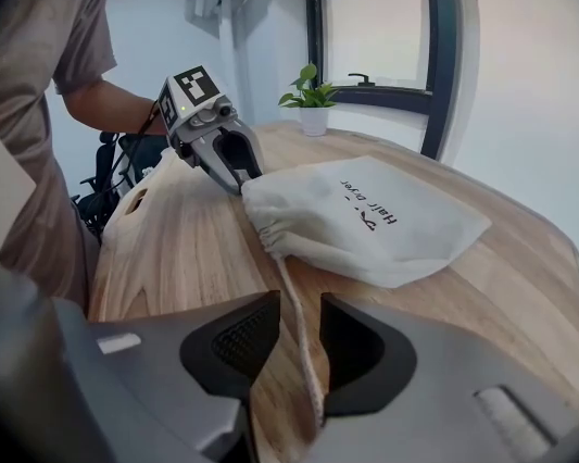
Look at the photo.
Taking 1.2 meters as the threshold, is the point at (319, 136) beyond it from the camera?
No
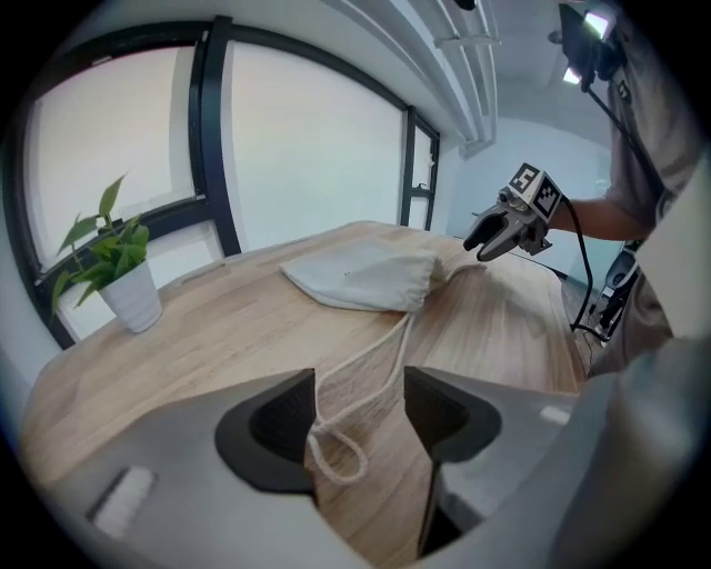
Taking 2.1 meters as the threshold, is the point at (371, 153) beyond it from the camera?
No
